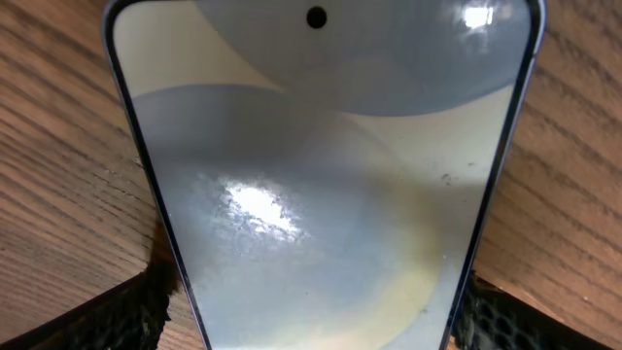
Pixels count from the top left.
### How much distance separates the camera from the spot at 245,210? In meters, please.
0.077 metres.

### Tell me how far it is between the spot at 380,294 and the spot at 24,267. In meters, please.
0.107 metres.

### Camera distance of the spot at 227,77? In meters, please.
0.062 metres.

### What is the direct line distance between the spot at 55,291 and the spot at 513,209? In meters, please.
0.140 metres.

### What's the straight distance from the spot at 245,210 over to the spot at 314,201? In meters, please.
0.017 metres.

